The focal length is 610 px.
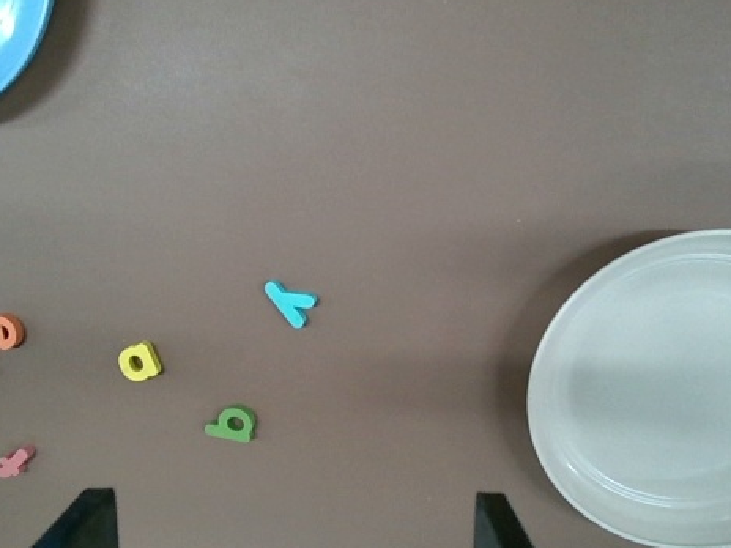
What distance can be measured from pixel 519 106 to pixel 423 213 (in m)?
0.082

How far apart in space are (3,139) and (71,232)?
0.245ft

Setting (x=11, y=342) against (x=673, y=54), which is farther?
(x=11, y=342)

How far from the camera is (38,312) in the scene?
1.365 ft

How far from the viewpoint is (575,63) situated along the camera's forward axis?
1.143ft

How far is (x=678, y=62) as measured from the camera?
1.126ft

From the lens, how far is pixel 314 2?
356 mm

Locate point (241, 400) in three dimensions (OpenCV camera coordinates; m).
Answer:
(-0.085, 0.087, 0.413)

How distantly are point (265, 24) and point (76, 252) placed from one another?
0.642ft

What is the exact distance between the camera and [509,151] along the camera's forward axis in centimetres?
36.2

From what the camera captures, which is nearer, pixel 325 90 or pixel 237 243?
pixel 325 90

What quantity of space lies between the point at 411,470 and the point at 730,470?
0.196 meters

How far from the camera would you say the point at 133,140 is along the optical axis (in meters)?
0.384

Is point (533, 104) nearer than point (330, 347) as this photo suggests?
Yes

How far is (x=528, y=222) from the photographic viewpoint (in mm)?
369

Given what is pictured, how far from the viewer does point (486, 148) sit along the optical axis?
36.3cm

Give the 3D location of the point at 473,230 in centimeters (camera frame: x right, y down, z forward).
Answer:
(6.5, -2.6, 37.3)

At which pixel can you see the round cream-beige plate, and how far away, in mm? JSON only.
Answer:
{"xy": [695, 389], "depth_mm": 373}
